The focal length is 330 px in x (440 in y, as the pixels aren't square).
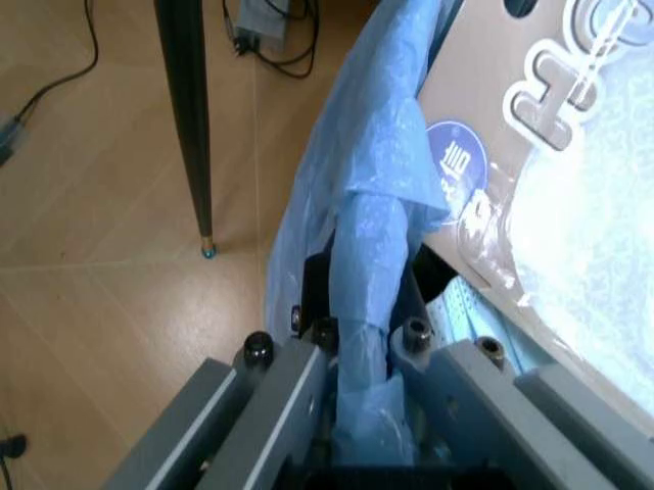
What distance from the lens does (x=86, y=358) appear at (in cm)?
68.5

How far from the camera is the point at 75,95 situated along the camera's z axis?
0.788m

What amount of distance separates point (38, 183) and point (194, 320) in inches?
16.61

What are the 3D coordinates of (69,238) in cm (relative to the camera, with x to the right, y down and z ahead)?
(-56.4, -1.4, 72.3)

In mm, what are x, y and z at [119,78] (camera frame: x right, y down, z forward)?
(-513, -317, 816)

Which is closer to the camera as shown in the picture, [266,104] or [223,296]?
[223,296]

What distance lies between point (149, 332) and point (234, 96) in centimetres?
48.3

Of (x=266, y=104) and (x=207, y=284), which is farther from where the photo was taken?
(x=266, y=104)

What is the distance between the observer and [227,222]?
2.609 feet

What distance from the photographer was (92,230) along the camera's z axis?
0.735 metres

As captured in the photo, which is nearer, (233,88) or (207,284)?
(207,284)

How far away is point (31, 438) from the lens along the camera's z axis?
2.105 feet

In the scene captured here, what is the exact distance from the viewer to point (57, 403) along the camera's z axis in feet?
2.168

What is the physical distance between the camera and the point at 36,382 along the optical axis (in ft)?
2.168

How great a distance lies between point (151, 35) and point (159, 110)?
17.0cm

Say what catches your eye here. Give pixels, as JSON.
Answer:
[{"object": "crinkled blue bag", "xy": [383, 173]}]

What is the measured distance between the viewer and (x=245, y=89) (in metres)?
0.873

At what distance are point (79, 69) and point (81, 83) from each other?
28 millimetres
